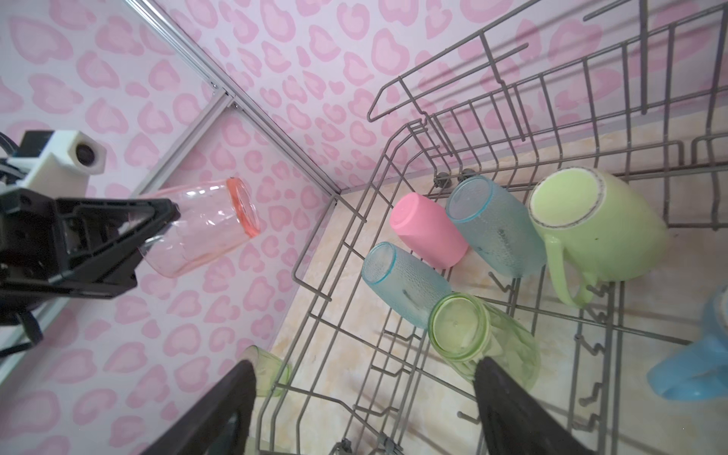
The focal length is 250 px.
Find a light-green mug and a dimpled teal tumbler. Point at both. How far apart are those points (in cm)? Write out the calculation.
Light-green mug: at (600, 228), depth ≈ 20.6 cm
Dimpled teal tumbler: at (403, 280), depth ≈ 31.1 cm
Gap in the image plane ≈ 15.4 cm
Depth gap = 31.1 - 20.6 = 10.5 cm
Total distance = √(gap in the image plane² + depth gap²) = √(15.4² + 10.5²) = 18.6 cm
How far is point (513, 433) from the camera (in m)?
0.070
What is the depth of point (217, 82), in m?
0.619
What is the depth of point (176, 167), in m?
0.553
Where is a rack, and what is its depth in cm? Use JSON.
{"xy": [597, 337], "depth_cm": 27.0}
